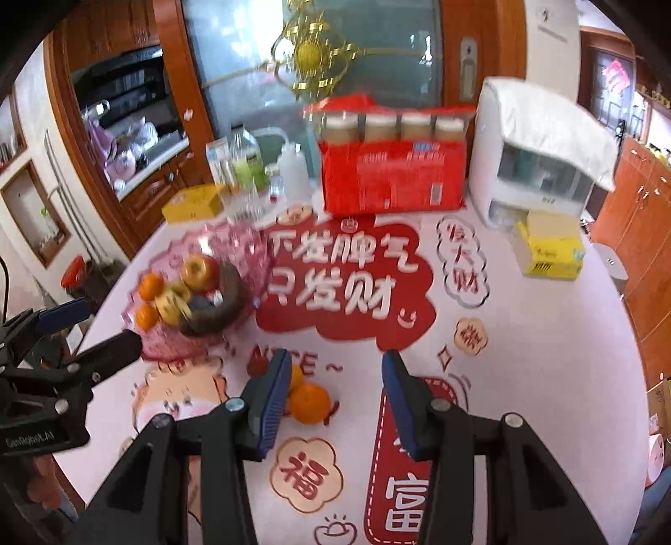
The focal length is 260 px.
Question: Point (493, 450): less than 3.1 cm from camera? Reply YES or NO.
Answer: NO

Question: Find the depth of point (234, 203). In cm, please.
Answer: 52.0 cm

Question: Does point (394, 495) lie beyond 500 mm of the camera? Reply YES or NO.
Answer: NO

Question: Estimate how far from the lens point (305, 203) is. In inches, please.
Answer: 21.4 in

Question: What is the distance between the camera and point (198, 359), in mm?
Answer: 323 mm

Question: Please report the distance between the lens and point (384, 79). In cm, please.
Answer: 41.5 cm

